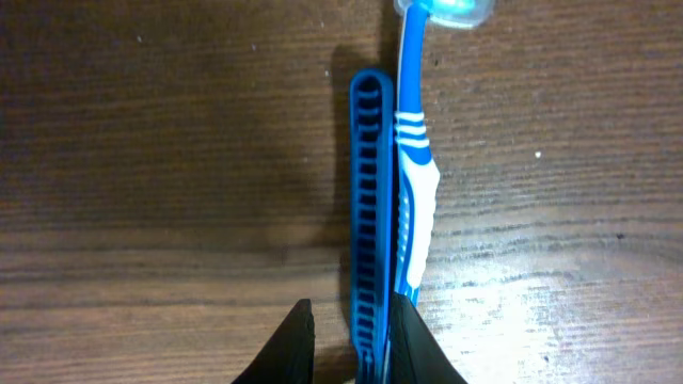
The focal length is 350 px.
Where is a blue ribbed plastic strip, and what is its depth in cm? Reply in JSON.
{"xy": [370, 97], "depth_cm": 9.4}
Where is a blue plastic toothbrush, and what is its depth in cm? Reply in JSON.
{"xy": [418, 163], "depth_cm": 9.5}
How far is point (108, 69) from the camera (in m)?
0.099
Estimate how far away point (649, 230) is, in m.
0.114
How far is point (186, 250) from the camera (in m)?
0.112
